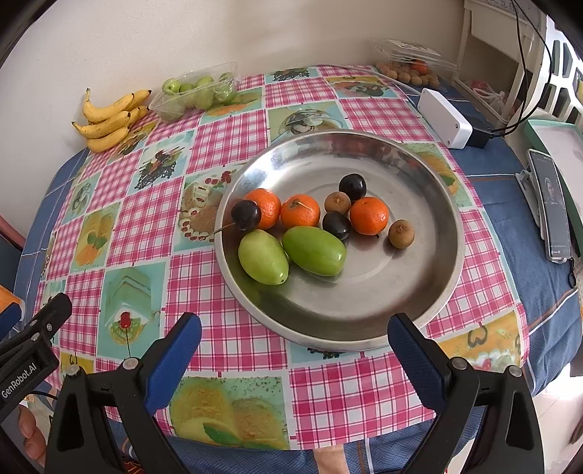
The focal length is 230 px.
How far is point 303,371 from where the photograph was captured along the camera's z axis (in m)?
0.165

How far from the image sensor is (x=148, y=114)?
18.16 inches

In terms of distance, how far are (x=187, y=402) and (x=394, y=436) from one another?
0.187m

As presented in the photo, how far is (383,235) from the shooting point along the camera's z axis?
216 mm

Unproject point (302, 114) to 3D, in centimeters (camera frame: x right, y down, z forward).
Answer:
(1.7, -19.5, 33.1)

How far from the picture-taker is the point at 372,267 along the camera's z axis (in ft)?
0.665

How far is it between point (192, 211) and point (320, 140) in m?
0.177

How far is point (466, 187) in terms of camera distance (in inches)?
9.09

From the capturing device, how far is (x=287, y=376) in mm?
164

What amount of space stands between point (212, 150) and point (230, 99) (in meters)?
0.159

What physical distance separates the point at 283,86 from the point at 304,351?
46.1 cm

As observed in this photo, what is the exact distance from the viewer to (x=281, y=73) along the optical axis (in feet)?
1.416

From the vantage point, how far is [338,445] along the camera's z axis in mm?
127

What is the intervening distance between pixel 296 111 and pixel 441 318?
34.8 centimetres

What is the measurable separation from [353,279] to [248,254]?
9.5 centimetres

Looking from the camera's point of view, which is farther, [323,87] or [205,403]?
[323,87]

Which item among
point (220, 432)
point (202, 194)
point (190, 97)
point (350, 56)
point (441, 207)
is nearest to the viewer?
point (220, 432)

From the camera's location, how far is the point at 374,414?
0.447 feet

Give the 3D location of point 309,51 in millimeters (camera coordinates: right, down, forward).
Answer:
(41, -434, 410)

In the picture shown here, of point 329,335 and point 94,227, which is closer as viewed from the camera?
point 329,335

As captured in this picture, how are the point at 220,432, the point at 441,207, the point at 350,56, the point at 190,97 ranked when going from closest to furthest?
the point at 220,432 < the point at 441,207 < the point at 190,97 < the point at 350,56

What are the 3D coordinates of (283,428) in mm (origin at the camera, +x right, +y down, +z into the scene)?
(-6, 155, 140)
